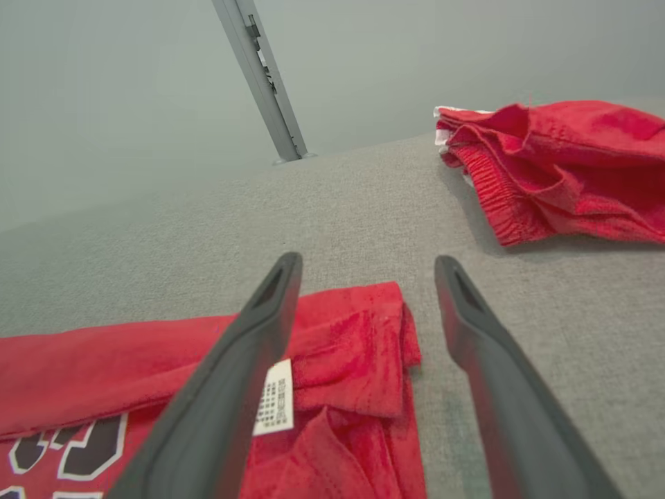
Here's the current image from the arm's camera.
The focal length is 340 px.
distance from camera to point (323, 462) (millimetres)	127
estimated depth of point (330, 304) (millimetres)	179
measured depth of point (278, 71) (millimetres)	638
